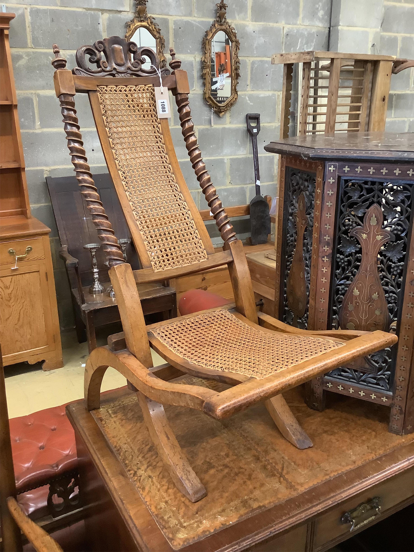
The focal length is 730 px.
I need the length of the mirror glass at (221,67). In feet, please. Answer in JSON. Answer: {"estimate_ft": 1.2}
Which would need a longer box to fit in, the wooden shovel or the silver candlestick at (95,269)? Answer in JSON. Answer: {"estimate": "wooden shovel"}
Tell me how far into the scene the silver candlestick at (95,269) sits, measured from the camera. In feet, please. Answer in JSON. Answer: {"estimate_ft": 10.9}
